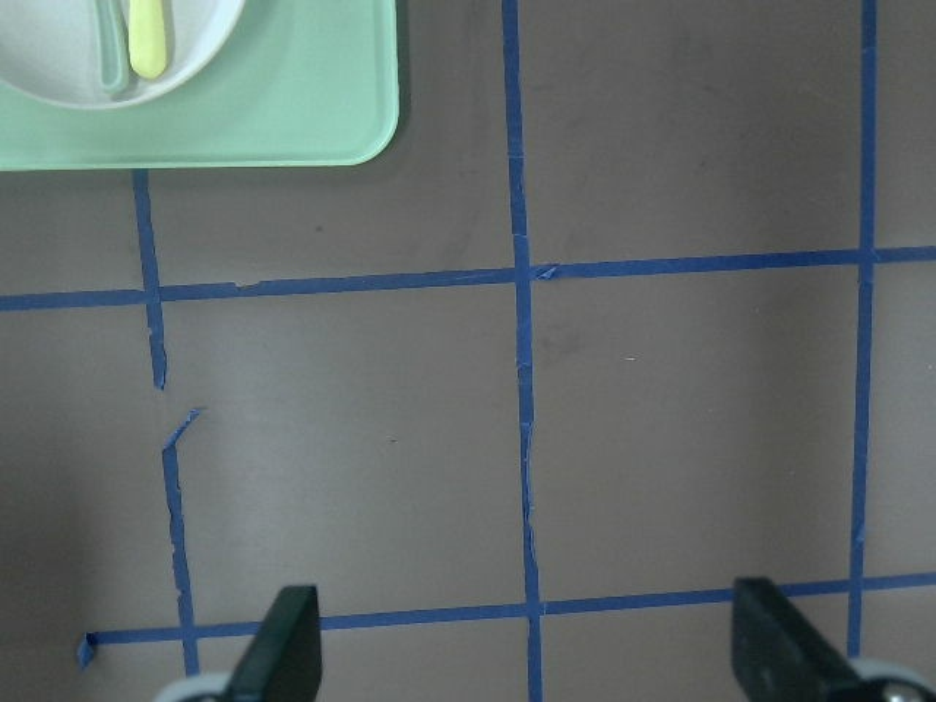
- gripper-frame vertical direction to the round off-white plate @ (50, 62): up
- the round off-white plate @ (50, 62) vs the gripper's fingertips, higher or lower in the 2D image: higher
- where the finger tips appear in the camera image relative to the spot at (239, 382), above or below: below
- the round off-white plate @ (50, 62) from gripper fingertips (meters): 0.447
